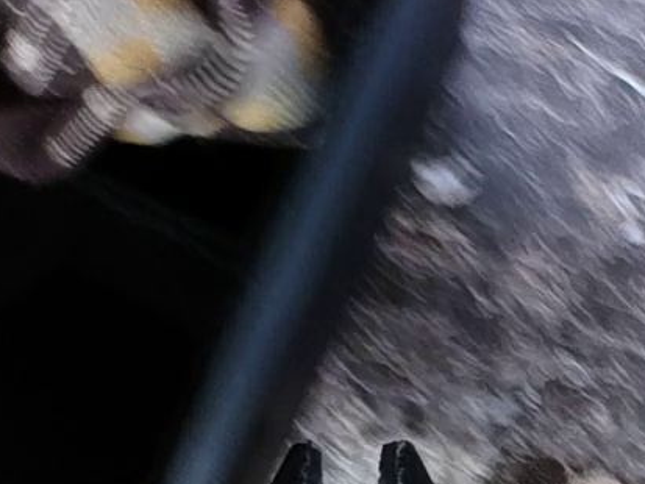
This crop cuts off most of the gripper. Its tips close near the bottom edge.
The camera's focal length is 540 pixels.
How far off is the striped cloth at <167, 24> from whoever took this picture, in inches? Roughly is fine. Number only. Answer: 3
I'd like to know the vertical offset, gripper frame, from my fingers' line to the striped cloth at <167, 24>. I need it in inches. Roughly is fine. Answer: up by 3
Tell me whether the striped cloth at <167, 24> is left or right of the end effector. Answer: left
